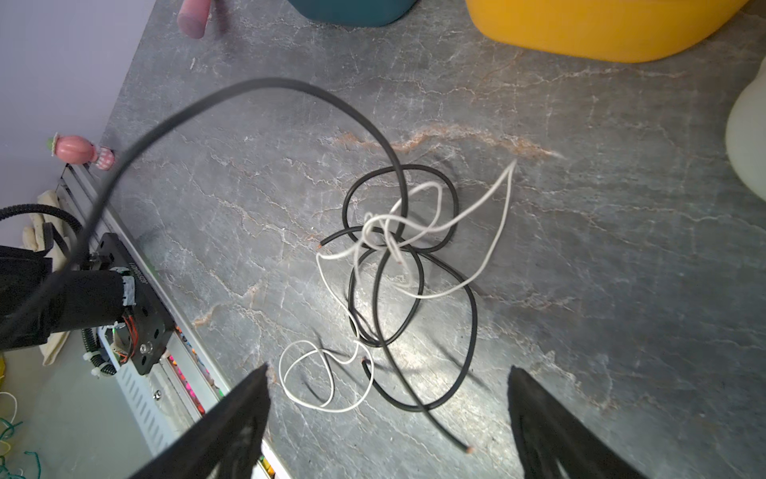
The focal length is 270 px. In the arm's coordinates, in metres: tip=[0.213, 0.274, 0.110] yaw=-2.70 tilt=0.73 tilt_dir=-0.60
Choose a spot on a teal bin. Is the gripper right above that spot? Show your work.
Teal bin: at (333, 15)
Where the gripper would land: (444, 330)
Error right in the picture ~ -0.081 m
Error up in the picture ~ 0.242 m
Picture right, in the arm's axes = (cos(yaw), sin(yaw)) = (cos(-2.70), sin(-2.70)) = (-0.904, -0.427)
Picture up, in the arm's axes = (-sin(yaw), cos(yaw)) = (0.427, -0.904)
Move = error right * picture right + error up * picture up = -0.081 * (-0.904, -0.427) + 0.242 * (0.427, -0.904) = (0.177, -0.184) m
New position = tip + move = (0.213, 0.274) + (0.177, -0.184) = (0.390, 0.090) m
Length of the move = sqrt(0.177**2 + (-0.184)**2) = 0.255 m
Lined up (within 0.02 m)? 0.255 >= 0.02, so no
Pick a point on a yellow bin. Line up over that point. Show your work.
Yellow bin: at (615, 30)
Where the gripper would land: (444, 330)
Error right in the picture ~ 0.098 m
Error up in the picture ~ 0.147 m
Picture right, in the arm's axes = (cos(yaw), sin(yaw)) = (cos(-2.70), sin(-2.70)) = (-0.904, -0.427)
Picture up, in the arm's axes = (-sin(yaw), cos(yaw)) = (0.427, -0.904)
Move = error right * picture right + error up * picture up = 0.098 * (-0.904, -0.427) + 0.147 * (0.427, -0.904) = (-0.026, -0.175) m
New position = tip + move = (0.213, 0.274) + (-0.026, -0.175) = (0.187, 0.099) m
Length of the move = sqrt((-0.026)**2 + (-0.175)**2) = 0.177 m
Lined up before moving (within 0.02 m)? 0.177 >= 0.02, so no
